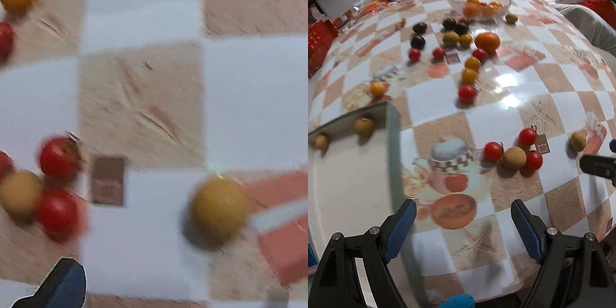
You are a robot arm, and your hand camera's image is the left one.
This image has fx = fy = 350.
The range from the camera to the lone tan fruit at pixel 217,209 is 14 centimetres.
